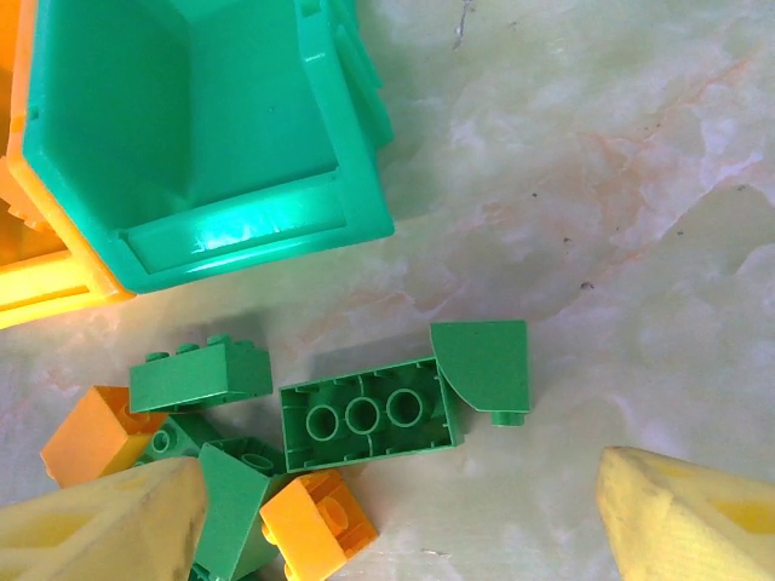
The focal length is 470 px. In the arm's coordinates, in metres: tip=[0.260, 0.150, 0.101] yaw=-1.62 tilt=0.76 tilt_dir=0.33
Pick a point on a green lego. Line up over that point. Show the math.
Green lego: at (394, 410)
Going straight down, the gripper lands at: (480, 446)
Error right in the picture ≈ -0.026 m
Error up in the picture ≈ 0.014 m
Picture right, in the arm's axes = (cos(yaw), sin(yaw)) = (cos(-1.62), sin(-1.62)) = (-0.049, -0.999)
Picture up, in the arm's axes = (-sin(yaw), cos(yaw)) = (0.999, -0.049)
Move = error right · picture right + error up · picture up = -0.026 · (-0.049, -0.999) + 0.014 · (0.999, -0.049) = (0.015, 0.025) m
New position = tip + move = (0.260, 0.150) + (0.015, 0.025) = (0.275, 0.175) m
Length of the move = √(0.015² + 0.025²) = 0.029 m
Lined up to begin with (within 0.02 m)? 0.029 ≥ 0.02, so no
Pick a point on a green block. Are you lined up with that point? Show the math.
Green block: at (224, 372)
Going straight down, the gripper lands at: (480, 446)
Error right in the picture ≈ -0.089 m
Error up in the picture ≈ 0.030 m
Picture right, in the arm's axes = (cos(yaw), sin(yaw)) = (cos(-1.62), sin(-1.62)) = (-0.049, -0.999)
Picture up, in the arm's axes = (-sin(yaw), cos(yaw)) = (0.999, -0.049)
Move = error right · picture right + error up · picture up = -0.089 · (-0.049, -0.999) + 0.030 · (0.999, -0.049) = (0.034, 0.087) m
New position = tip + move = (0.260, 0.150) + (0.034, 0.087) = (0.294, 0.237) m
Length of the move = √(0.034² + 0.087²) = 0.093 m
Lined up (within 0.02 m)? 0.093 ≥ 0.02, so no
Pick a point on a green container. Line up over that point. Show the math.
Green container: at (206, 133)
Going straight down, the gripper lands at: (480, 446)
Error right in the picture ≈ -0.130 m
Error up in the picture ≈ 0.158 m
Picture right, in the arm's axes = (cos(yaw), sin(yaw)) = (cos(-1.62), sin(-1.62)) = (-0.049, -0.999)
Picture up, in the arm's axes = (-sin(yaw), cos(yaw)) = (0.999, -0.049)
Move = error right · picture right + error up · picture up = -0.130 · (-0.049, -0.999) + 0.158 · (0.999, -0.049) = (0.164, 0.122) m
New position = tip + move = (0.260, 0.150) + (0.164, 0.122) = (0.424, 0.272) m
Length of the move = √(0.164² + 0.122²) = 0.204 m
Lined up to begin with (within 0.02 m)? 0.204 ≥ 0.02, so no
